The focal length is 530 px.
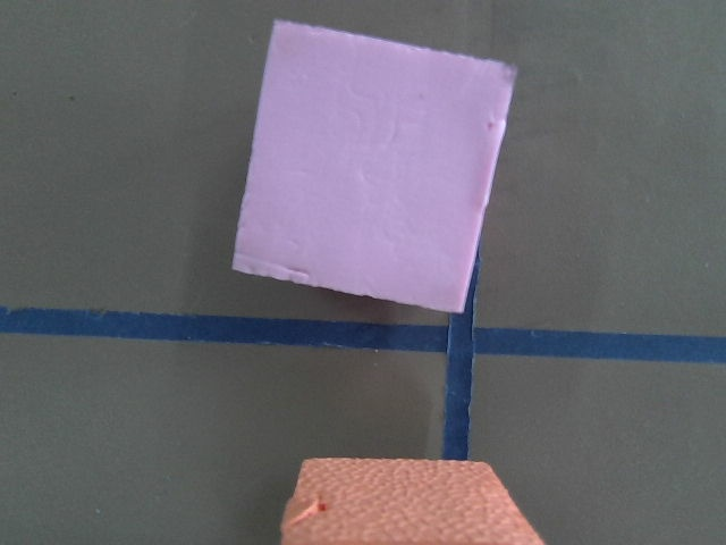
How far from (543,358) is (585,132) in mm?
81

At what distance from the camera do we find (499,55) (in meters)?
0.184

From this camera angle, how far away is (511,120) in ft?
0.607

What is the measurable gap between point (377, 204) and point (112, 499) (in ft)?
0.511

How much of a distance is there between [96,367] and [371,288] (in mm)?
121

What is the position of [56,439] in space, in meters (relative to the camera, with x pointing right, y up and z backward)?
(-0.115, -0.062, -0.197)

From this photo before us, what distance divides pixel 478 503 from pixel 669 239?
0.122m

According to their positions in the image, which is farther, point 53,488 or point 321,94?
point 53,488

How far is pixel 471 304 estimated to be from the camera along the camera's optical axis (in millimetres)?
190

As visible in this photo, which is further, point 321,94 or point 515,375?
point 515,375

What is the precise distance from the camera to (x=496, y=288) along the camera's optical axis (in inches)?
7.47

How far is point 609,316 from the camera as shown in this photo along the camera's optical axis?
0.189 meters

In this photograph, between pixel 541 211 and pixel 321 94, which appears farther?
pixel 541 211

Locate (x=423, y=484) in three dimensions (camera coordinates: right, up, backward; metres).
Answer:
(0.016, -0.054, -0.136)

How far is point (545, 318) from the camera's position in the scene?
19.0 centimetres

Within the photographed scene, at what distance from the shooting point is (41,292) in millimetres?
193

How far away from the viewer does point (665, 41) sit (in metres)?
0.182

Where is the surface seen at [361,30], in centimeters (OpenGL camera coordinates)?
(-0.1, 8.5, -18.4)

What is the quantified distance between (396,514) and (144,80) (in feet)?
0.538

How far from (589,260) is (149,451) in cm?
17.6

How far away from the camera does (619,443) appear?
0.631 ft
